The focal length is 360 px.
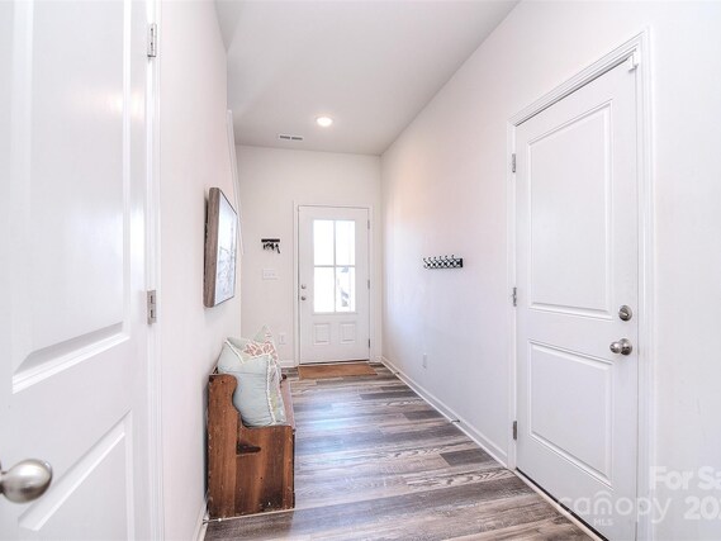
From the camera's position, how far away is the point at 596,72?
5.11 feet

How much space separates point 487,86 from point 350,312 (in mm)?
3150

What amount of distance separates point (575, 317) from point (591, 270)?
24 centimetres

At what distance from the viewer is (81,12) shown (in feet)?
2.32

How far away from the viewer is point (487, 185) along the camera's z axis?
2.37m

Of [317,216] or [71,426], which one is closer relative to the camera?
[71,426]

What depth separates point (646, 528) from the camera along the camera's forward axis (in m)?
1.36

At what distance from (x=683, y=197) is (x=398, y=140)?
326cm

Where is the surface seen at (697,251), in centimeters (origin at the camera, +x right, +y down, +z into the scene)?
(114, -6, 119)

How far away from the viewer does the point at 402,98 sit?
10.6 feet

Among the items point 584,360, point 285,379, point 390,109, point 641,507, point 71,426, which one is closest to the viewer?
point 71,426

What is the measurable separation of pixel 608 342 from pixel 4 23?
1961mm

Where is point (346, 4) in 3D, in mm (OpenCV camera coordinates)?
(-77, -1542, 2118)

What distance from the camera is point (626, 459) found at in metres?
1.45

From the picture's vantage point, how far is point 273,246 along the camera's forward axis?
14.9ft

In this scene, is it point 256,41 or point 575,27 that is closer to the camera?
point 575,27

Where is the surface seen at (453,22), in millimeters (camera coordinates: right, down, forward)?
(573, -1528, 2222)

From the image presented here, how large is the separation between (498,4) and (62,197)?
239 cm

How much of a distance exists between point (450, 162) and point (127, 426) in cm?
268

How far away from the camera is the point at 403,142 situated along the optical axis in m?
4.00

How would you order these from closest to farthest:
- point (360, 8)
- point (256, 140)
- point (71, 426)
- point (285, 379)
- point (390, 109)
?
1. point (71, 426)
2. point (360, 8)
3. point (285, 379)
4. point (390, 109)
5. point (256, 140)

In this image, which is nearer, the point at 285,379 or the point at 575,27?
the point at 575,27

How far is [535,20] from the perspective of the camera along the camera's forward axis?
192 centimetres
